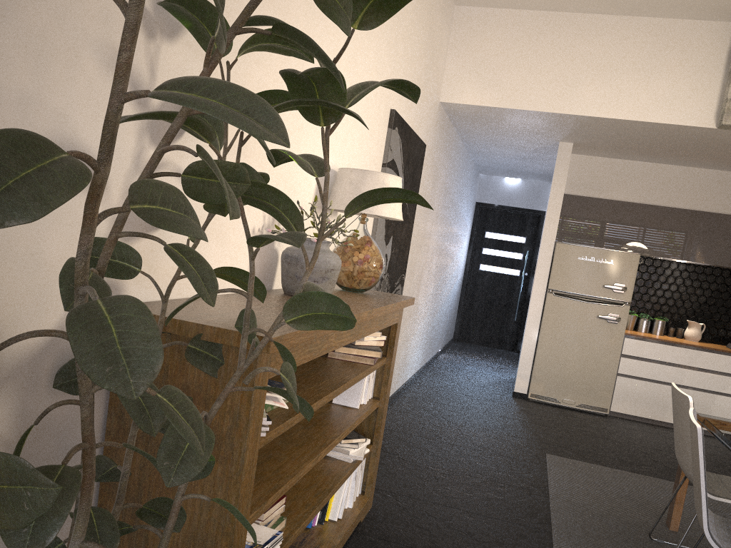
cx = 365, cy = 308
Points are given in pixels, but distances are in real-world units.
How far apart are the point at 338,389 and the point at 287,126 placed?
3.48ft

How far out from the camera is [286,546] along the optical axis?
7.14 feet

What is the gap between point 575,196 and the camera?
22.3 ft

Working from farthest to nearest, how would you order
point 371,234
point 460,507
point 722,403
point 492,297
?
point 492,297 > point 722,403 > point 371,234 > point 460,507

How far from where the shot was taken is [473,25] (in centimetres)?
546

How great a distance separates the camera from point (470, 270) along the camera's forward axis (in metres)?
10.3

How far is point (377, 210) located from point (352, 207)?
5.17ft

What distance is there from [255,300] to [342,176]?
104 centimetres

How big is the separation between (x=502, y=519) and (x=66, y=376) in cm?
276

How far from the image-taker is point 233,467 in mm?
1595

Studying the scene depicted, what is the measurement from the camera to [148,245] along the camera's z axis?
175 centimetres

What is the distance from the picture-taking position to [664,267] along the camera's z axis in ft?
22.7

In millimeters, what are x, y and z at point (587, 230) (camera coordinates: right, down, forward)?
(2379, -844, 6784)

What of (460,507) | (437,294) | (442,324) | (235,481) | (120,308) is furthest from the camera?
(442,324)

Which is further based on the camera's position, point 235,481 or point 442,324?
point 442,324

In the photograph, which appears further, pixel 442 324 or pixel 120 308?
pixel 442 324

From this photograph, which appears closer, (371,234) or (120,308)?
(120,308)

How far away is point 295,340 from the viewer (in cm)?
166

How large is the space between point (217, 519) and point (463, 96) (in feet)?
15.6

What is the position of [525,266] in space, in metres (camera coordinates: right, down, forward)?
(2.53, -0.67, 10.02)

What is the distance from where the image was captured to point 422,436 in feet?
16.1

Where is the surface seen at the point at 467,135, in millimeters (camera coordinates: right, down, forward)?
(1120, -1911, 6957)

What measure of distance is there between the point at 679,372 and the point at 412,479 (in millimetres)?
3813
